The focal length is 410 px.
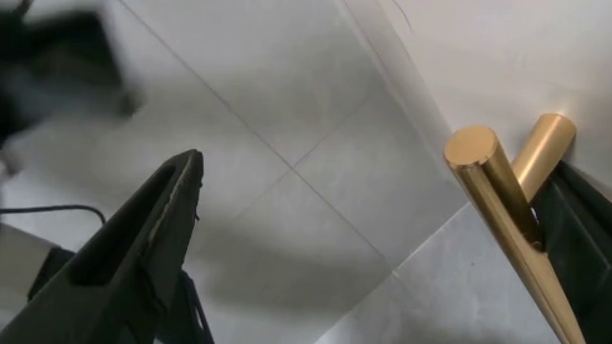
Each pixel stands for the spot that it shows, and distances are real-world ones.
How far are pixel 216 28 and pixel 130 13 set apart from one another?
0.10 m

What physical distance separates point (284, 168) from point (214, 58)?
0.20 m

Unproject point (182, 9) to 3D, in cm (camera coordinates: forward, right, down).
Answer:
(48.0, -14.2, -18.8)

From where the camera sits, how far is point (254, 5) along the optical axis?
1.620 feet

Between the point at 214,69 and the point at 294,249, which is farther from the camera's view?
the point at 294,249

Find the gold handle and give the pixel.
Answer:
(515,239)

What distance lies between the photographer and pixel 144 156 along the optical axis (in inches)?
22.67

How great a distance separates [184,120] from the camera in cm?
55.9

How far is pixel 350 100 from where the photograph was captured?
59.3cm

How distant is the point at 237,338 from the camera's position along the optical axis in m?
0.85

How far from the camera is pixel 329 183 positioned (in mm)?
687

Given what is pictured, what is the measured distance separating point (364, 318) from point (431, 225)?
0.26 m

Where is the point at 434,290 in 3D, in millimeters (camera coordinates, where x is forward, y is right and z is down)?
(828, 266, 246)

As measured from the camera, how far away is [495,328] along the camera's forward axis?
2.362 feet

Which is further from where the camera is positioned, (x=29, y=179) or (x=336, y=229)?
(x=336, y=229)

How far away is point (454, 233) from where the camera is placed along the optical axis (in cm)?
86.6

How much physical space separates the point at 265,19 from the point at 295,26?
0.04 metres
